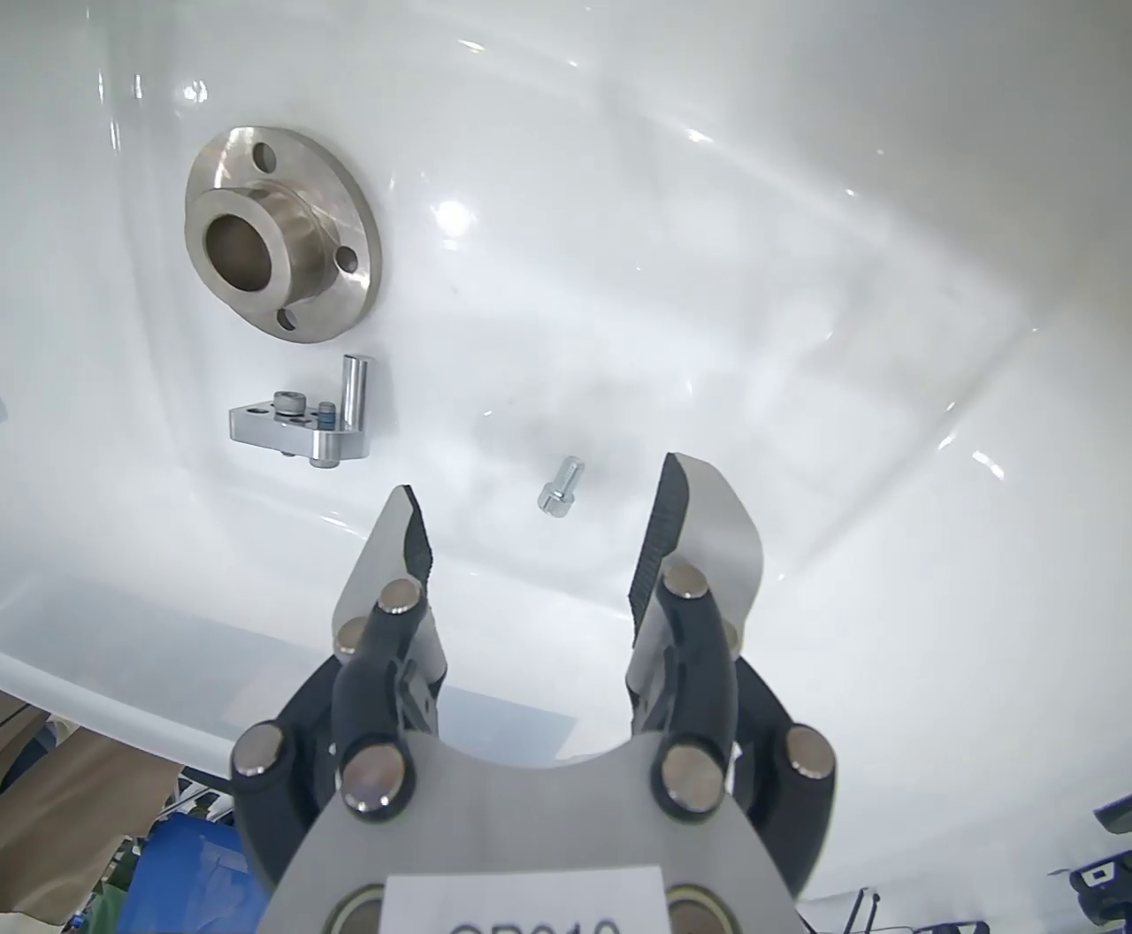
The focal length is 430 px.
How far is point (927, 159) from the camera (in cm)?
9.8
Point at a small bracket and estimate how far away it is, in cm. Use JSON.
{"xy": [306, 422], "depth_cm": 15.0}
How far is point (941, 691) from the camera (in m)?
0.223
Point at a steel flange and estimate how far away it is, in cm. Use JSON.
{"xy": [283, 235], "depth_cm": 10.7}
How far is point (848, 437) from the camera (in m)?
0.143
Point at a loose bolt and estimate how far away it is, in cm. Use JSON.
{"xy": [559, 487], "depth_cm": 16.6}
